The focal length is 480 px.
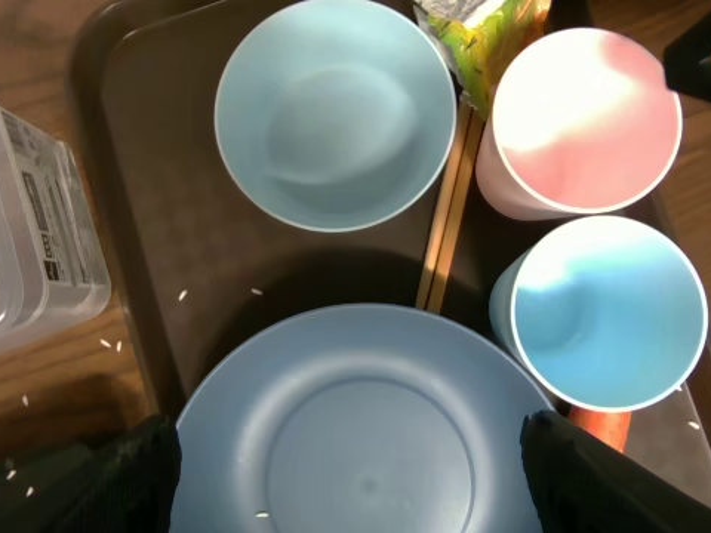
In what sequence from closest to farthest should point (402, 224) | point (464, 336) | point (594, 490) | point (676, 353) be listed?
point (594, 490) < point (676, 353) < point (464, 336) < point (402, 224)

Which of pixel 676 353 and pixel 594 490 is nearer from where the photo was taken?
pixel 594 490

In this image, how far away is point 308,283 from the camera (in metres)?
0.28

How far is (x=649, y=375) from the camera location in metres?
0.20

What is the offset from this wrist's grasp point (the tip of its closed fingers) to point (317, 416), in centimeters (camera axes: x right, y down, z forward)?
(-2.0, 5.0, 17.4)

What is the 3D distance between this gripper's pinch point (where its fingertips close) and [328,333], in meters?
0.16

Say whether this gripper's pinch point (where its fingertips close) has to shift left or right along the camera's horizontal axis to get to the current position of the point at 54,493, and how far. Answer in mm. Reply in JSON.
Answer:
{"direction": "left", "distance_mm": 38}

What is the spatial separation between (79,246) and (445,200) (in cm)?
20.2

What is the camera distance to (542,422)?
0.294 ft

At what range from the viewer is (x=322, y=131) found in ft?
0.93

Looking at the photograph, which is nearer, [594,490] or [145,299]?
[594,490]

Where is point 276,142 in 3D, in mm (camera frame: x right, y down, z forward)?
(-46, -72, 281)

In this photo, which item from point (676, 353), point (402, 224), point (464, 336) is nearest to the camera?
point (676, 353)

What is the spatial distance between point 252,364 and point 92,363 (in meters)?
0.11

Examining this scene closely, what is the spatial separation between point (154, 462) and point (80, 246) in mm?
211

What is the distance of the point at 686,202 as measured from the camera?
27.5 cm

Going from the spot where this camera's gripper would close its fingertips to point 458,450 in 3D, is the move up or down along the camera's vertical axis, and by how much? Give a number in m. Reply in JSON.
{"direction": "down", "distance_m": 0.068}

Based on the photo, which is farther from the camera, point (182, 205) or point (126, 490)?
point (182, 205)

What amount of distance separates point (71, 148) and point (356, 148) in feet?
0.56

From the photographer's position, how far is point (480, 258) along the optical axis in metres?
0.27

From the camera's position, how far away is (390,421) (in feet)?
0.88

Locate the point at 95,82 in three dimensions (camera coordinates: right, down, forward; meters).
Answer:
(-0.161, -0.114, 0.294)

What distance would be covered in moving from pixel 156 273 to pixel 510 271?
0.20 metres

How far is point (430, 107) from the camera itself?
0.25 m

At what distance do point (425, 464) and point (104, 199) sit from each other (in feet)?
0.79

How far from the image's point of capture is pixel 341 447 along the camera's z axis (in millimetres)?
267

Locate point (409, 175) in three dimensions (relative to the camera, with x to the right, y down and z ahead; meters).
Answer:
(0.029, -0.049, 0.262)
